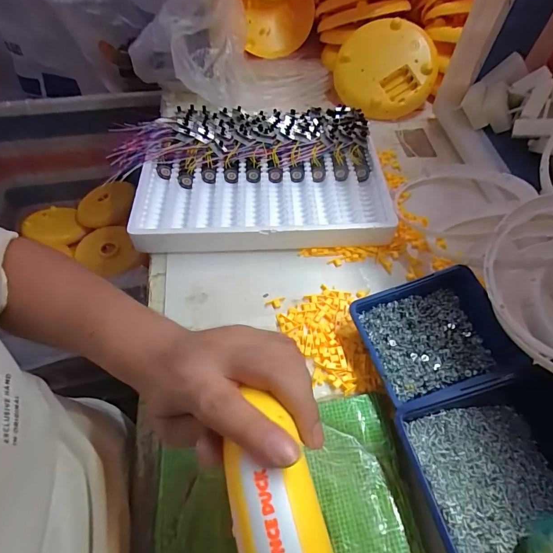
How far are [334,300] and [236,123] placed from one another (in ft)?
1.030

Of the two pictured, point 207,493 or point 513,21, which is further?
point 513,21

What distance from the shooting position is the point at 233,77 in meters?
0.635

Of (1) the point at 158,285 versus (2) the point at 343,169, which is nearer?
(1) the point at 158,285

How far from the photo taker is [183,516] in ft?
1.008

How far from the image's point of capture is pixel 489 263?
35.1cm

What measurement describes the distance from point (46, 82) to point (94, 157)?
24.9 centimetres

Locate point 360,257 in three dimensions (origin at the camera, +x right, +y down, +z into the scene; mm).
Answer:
(112, -25, 471)

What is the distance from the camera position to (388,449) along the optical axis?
33.2 centimetres

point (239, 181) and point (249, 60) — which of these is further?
point (249, 60)

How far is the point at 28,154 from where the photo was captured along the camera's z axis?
3.274 feet

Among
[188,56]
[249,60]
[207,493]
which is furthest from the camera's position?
[249,60]

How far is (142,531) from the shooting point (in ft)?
1.024

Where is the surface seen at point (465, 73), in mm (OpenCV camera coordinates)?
(312, -335, 583)

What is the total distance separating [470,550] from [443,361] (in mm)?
153

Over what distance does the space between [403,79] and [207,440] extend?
681mm

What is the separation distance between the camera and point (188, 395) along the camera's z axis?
0.198 metres

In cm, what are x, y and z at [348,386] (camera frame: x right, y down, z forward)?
(7.5, 11.4, 37.0)

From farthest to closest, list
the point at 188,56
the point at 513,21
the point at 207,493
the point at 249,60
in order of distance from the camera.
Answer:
the point at 249,60
the point at 188,56
the point at 513,21
the point at 207,493

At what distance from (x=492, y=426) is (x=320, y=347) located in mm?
175

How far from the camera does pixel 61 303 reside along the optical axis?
30.9 centimetres

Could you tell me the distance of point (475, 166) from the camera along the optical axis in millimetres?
532

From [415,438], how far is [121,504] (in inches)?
10.23
